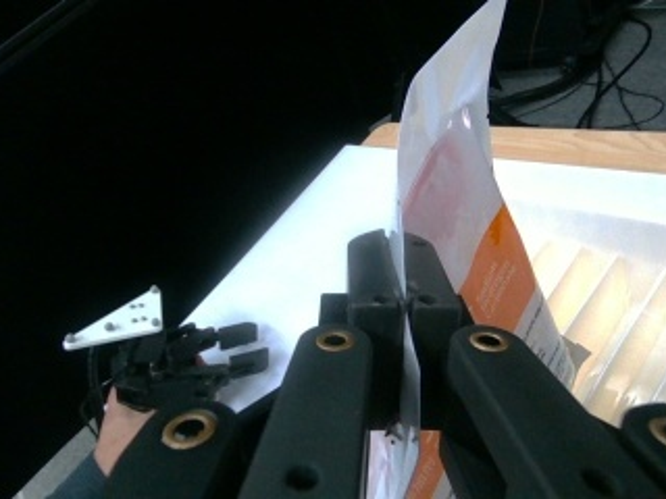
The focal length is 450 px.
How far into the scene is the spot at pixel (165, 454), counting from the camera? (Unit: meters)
It's about 0.052m away.

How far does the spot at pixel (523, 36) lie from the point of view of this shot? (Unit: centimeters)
It's roughly 162.1cm from the lens.

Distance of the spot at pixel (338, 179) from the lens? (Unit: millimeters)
Maybe 654mm.

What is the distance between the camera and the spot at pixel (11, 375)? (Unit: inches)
Maybe 41.9in.

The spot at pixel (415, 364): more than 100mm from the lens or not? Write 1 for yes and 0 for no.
0

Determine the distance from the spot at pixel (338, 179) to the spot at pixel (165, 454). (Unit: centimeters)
Close to 61.5cm.

